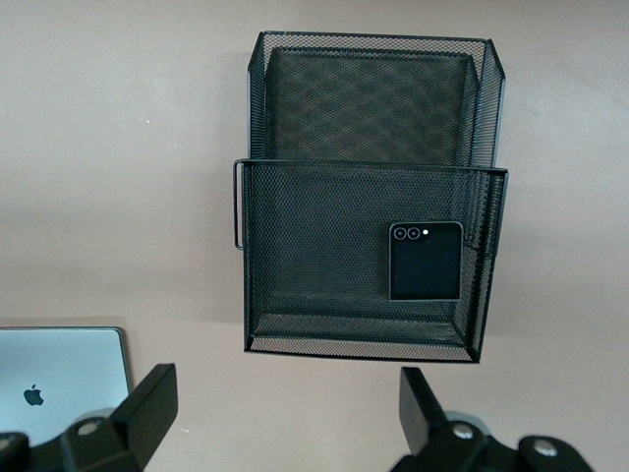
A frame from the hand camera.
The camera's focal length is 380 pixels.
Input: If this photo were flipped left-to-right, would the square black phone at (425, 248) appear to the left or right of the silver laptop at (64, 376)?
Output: left
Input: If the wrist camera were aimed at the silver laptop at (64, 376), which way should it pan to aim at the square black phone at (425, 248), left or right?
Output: right
